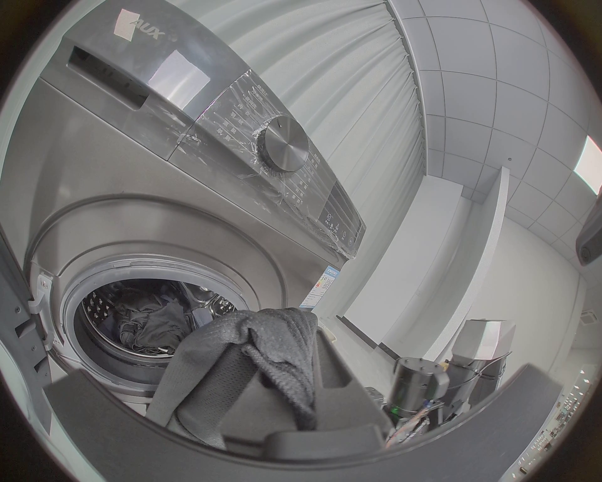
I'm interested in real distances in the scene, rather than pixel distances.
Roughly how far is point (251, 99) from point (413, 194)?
287.3cm

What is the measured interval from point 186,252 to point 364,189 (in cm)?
133.5

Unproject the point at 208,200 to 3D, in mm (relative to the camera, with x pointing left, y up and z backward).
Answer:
(87, 39, -140)

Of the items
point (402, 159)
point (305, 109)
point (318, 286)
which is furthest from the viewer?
point (402, 159)

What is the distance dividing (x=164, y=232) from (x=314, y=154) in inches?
7.65

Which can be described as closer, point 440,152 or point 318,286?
point 318,286

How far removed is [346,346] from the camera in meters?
1.619

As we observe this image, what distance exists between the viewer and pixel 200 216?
0.146 metres

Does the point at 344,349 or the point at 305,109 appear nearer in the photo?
the point at 305,109

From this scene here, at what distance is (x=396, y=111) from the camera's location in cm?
108.5

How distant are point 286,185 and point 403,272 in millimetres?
2513

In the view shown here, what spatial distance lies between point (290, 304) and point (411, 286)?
2.394 metres

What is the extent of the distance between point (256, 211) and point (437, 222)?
2.856 meters

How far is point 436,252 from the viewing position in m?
1.944

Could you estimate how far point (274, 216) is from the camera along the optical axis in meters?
0.193

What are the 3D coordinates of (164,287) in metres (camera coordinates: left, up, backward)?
(0.372, -0.130, -0.354)

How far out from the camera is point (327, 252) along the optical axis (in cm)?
29.8

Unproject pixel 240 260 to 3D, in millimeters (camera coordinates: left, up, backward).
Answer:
(78, -26, -202)

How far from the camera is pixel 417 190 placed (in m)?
2.302

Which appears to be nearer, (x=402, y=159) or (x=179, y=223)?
(x=179, y=223)

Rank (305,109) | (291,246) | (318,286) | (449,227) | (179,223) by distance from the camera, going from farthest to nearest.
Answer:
1. (449,227)
2. (305,109)
3. (318,286)
4. (291,246)
5. (179,223)

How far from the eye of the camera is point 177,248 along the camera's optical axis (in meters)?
0.147

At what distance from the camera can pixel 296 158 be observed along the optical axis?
16.2cm
